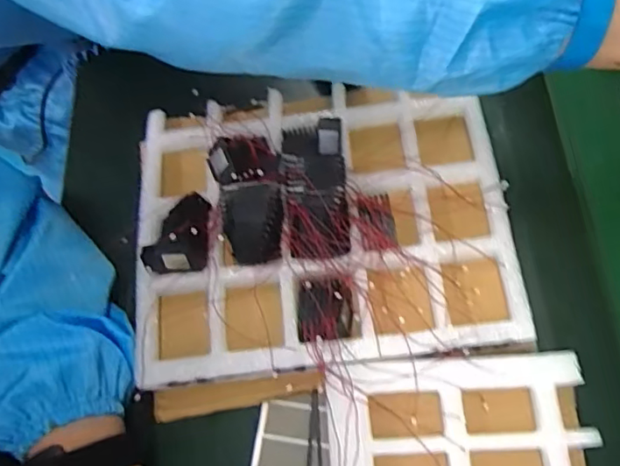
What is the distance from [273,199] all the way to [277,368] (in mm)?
108

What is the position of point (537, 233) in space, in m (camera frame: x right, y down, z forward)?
(0.175, 0.000, 0.431)

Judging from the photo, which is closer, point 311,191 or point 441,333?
point 441,333

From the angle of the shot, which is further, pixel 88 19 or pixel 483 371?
pixel 483 371

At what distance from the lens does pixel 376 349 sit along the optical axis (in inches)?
13.72

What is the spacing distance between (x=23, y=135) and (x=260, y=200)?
377 millimetres

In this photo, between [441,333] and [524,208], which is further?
[524,208]

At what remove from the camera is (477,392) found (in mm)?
348

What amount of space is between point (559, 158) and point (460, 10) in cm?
19.5

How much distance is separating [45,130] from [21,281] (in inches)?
12.35

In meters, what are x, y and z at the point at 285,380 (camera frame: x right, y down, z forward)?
(-0.016, 0.099, 0.374)

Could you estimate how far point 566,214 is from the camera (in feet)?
1.39

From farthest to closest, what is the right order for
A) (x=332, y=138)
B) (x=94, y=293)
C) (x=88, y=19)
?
(x=332, y=138) → (x=94, y=293) → (x=88, y=19)

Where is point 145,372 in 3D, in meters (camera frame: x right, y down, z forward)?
(-0.104, 0.088, 0.353)

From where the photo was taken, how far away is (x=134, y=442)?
33.3cm

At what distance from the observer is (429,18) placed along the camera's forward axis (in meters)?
0.28

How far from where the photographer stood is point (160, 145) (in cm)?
42.6

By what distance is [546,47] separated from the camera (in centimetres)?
30.0

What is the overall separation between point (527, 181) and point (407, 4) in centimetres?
20.6

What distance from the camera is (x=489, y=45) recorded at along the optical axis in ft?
0.95

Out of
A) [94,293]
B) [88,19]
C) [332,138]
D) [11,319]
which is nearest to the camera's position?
[88,19]

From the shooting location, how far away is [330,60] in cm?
30.1

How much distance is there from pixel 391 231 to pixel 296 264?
67 mm
